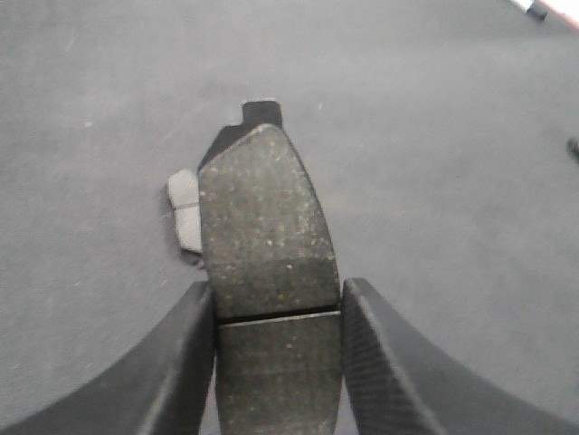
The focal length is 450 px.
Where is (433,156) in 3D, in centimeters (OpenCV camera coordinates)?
(19.2, -5.3, 54.9)

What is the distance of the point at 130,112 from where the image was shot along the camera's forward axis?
52.4 centimetres

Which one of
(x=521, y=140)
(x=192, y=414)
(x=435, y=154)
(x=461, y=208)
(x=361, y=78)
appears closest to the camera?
(x=192, y=414)

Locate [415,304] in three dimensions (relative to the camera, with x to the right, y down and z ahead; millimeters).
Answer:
(124, 95, 402)

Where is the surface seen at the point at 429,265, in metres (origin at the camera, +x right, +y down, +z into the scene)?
(0.147, 0.064, 0.434)

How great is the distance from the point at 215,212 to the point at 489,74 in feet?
2.334

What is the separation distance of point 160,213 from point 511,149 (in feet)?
1.467

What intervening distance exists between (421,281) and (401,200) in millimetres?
102

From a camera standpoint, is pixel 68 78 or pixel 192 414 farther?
pixel 68 78

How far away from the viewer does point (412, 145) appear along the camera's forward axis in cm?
55.7

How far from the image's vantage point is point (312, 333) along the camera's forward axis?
0.404 ft

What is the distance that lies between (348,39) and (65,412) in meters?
0.734

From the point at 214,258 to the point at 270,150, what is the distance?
34 millimetres

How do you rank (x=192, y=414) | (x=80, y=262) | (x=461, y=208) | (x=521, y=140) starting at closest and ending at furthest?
(x=192, y=414) < (x=80, y=262) < (x=461, y=208) < (x=521, y=140)

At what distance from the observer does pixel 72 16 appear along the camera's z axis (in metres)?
0.654

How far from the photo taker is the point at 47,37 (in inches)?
23.89

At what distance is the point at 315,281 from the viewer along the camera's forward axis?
0.403ft

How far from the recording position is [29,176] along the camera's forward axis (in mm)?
438

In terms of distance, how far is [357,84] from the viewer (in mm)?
635

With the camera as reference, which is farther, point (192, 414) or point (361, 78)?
point (361, 78)

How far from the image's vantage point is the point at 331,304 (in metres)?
0.124

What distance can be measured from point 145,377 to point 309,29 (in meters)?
0.723

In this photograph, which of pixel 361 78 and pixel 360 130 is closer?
pixel 360 130
